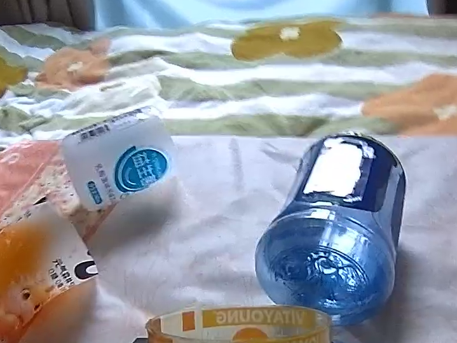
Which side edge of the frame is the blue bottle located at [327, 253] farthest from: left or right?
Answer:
left
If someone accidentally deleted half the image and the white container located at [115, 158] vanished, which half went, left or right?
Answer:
left
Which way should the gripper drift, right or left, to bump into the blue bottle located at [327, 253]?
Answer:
right
